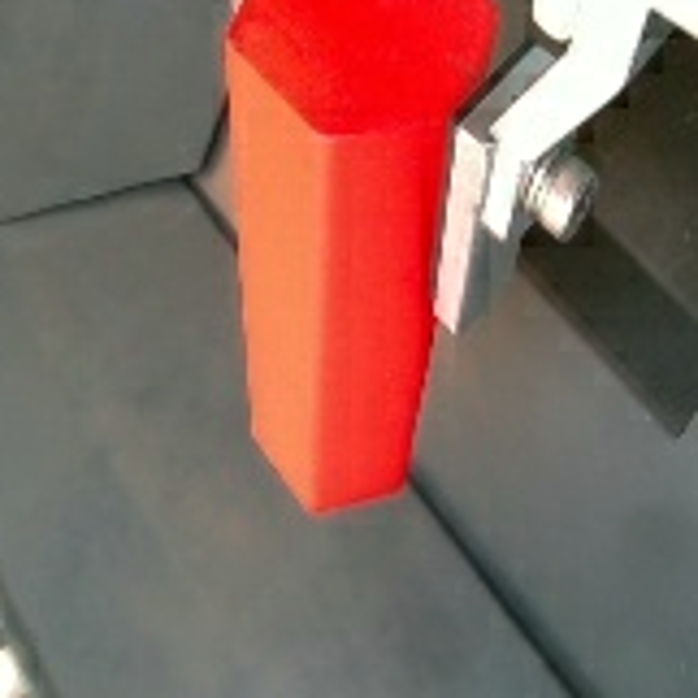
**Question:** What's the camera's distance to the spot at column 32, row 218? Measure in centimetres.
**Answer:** 45.7

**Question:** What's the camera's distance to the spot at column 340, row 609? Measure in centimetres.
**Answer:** 36.4

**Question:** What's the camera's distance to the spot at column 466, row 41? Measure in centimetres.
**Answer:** 11.7

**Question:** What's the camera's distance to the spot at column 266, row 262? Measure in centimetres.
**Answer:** 13.4

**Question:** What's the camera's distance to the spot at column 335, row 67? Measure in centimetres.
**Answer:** 11.2

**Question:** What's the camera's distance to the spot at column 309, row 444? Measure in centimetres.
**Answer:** 15.7

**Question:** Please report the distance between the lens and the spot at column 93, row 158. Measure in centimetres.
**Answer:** 44.1

